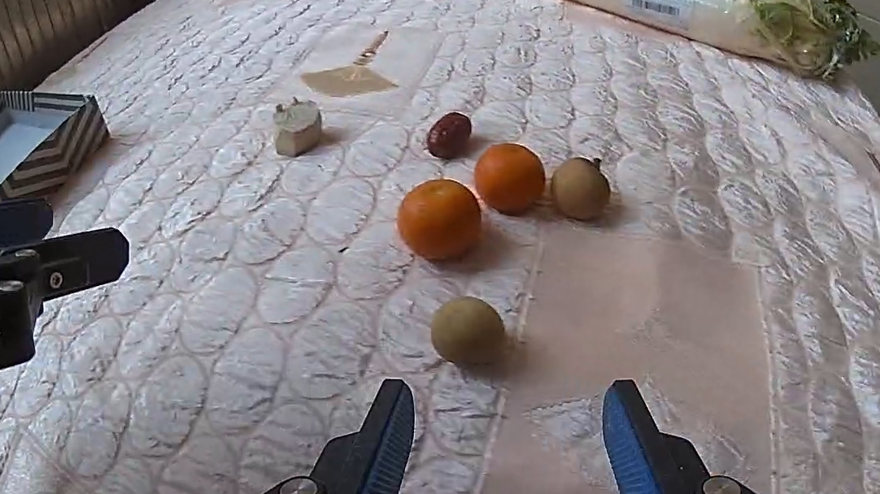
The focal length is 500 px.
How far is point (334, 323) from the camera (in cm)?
18.5
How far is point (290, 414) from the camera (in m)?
0.16
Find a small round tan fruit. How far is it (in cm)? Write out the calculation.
Pixel: (466, 327)
Endpoints: (431, 331), (504, 331)
Size in pixels = 504 - 431 = 73 px
Actual size ≈ 2.5 cm
Distance from the camera = focal length * actual size / size in pixels = 500 * 2.5 / 73 = 17.1 cm
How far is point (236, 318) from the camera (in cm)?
18.4
